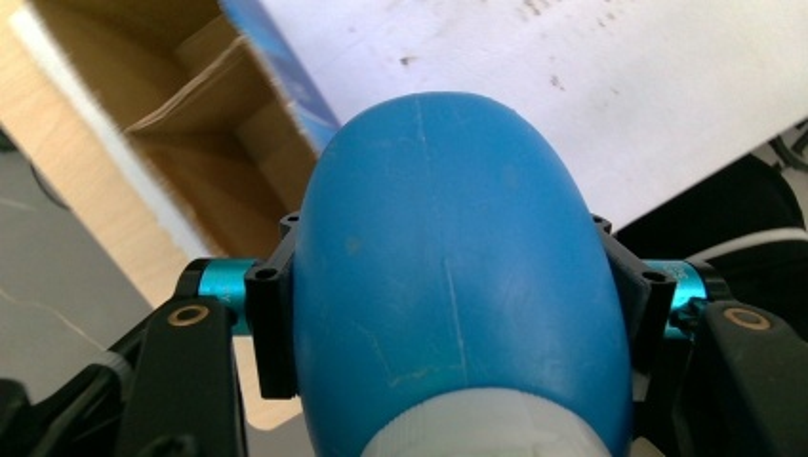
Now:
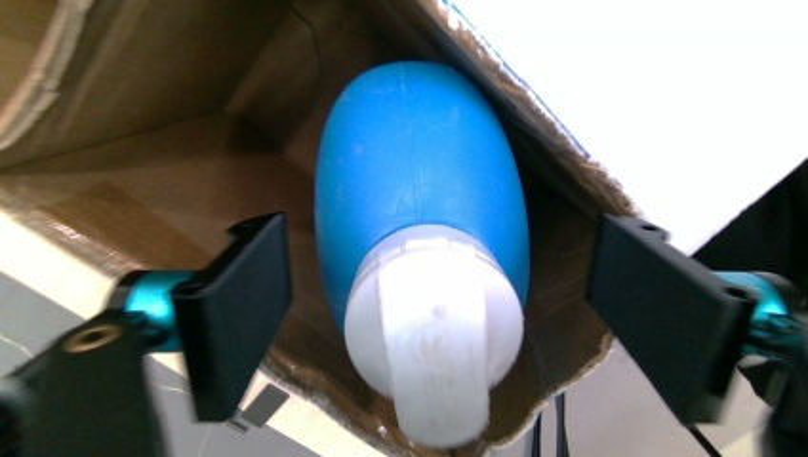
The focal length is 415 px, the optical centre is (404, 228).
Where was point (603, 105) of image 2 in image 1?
hidden
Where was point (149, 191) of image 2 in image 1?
[178, 160]
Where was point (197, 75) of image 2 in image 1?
[218, 114]
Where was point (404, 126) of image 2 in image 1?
moved
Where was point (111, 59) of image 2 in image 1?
[184, 107]
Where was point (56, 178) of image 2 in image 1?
[147, 143]
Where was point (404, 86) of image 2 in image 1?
moved
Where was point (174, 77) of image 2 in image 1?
[207, 114]
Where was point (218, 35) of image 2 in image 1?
[234, 100]
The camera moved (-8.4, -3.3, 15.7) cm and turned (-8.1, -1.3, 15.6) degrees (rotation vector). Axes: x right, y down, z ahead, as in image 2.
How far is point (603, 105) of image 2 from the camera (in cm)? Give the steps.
Match in image 1: hidden, so can't triangulate
Estimated depth: about 25.5 cm
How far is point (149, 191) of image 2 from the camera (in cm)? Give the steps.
Match in image 1: (178, 160)
Lens distortion: small
Without the rotation = (178, 160) rotated by (8.1, 1.3, -15.6) degrees = (167, 164)
Shift in y = 164 - 191 = -27 px
Pixels from centre = 164 - 228 = -64 px
Depth = (focal length * move down - pixels from centre * move ahead) / shift = (415 * (-3.3) - (-64) * 15.7) / (-27) = (-1369.5 - (-1004.8)) / (-27) = -364.7 / (-27) = 13.5 cm
